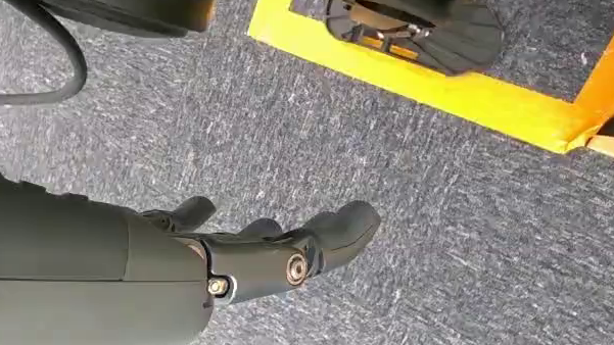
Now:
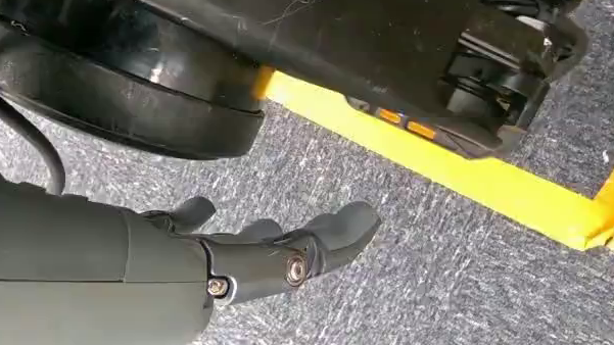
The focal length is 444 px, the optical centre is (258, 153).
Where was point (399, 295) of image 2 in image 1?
[393, 216]
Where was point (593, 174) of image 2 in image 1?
[572, 77]
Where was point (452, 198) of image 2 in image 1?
[437, 117]
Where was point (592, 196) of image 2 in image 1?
[571, 100]
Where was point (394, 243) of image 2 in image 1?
[385, 166]
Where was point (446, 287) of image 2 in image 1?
[437, 203]
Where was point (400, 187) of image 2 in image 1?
[387, 111]
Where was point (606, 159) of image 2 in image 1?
[584, 62]
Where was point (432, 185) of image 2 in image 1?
[418, 106]
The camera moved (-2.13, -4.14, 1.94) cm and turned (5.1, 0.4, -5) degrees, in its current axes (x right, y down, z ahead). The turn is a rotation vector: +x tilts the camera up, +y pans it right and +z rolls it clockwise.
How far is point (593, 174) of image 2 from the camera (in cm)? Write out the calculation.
Match in image 1: (572, 77)
Lens distortion: small
Without the rotation = (572, 77) rotated by (-5.1, -0.4, 5) degrees = (568, 144)
Disparity in y = 144 - 174 = -30 px
Pixels from centre = 144 - 153 = -9 px
Depth = (focal length × move down - pixels from centre × move ahead) / disparity = (444 × (-4.14) - (-9) × 1.94) / (-30) = (-1838.16 - (-17.46)) / (-30) = -1820.7 / (-30) = 60.7 cm
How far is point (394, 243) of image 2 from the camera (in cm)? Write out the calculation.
Match in image 1: (385, 166)
Lens distortion: small
Without the rotation = (385, 166) rotated by (-5.1, -0.4, 5) degrees = (379, 217)
Disparity in y = 217 - 243 = -26 px
Pixels from centre = 217 - 153 = 64 px
Depth = (focal length × move down - pixels from centre × move ahead) / disparity = (444 × (-4.14) - 64 × 1.94) / (-26) = (-1838.16 - 124.16) / (-26) = -1962.32 / (-26) = 75.5 cm
